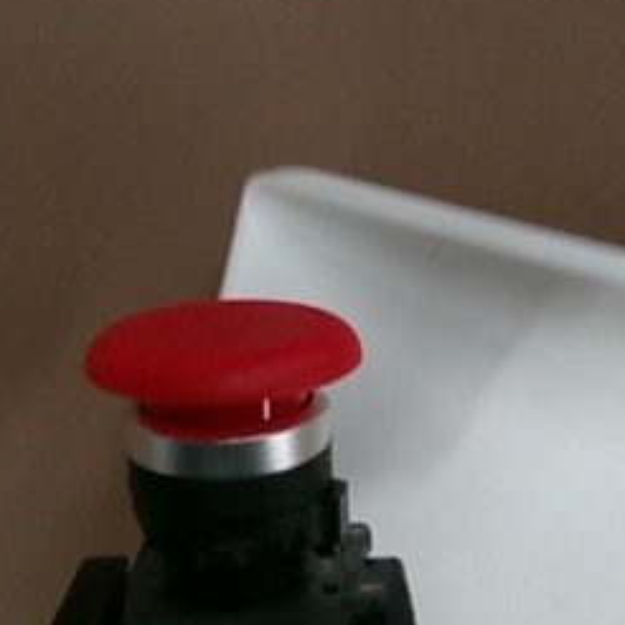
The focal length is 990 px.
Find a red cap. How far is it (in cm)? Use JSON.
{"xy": [235, 367], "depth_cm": 12.8}
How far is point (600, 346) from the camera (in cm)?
21.7
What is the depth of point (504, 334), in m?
0.214
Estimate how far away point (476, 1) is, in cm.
34.9
